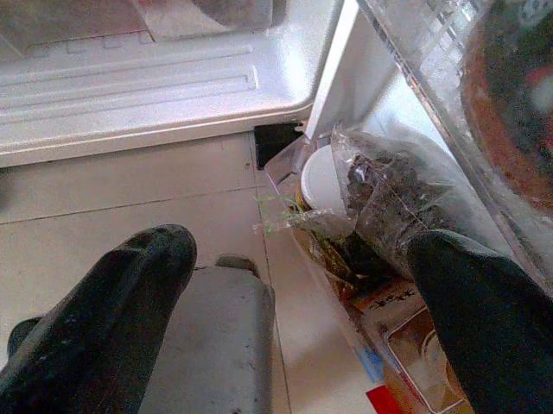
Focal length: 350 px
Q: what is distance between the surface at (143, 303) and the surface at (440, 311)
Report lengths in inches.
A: 2.8 inches
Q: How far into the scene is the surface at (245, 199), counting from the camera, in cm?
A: 56.3 centimeters
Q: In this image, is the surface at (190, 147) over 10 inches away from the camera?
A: yep
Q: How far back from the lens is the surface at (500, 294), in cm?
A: 6.9 centimeters
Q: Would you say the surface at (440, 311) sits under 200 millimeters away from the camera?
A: yep
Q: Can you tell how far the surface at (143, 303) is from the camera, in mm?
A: 71 millimeters
